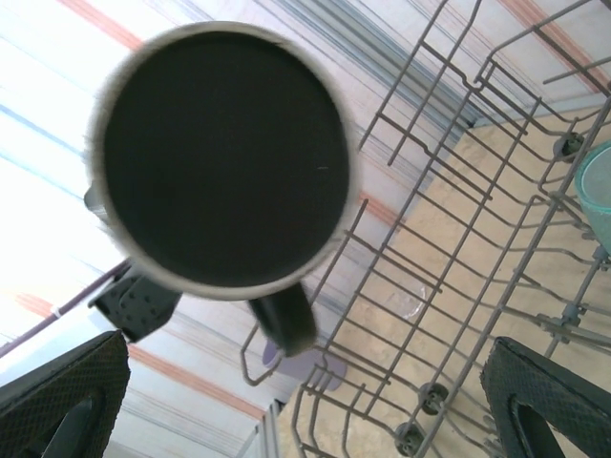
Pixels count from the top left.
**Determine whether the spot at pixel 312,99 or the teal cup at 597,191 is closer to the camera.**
spot at pixel 312,99

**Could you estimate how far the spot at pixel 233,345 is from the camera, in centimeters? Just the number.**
80.3

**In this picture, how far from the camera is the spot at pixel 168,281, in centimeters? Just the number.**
10.5

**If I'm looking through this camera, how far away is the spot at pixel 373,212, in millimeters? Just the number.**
801

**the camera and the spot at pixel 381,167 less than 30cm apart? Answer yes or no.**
no

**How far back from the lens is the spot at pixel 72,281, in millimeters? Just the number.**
731

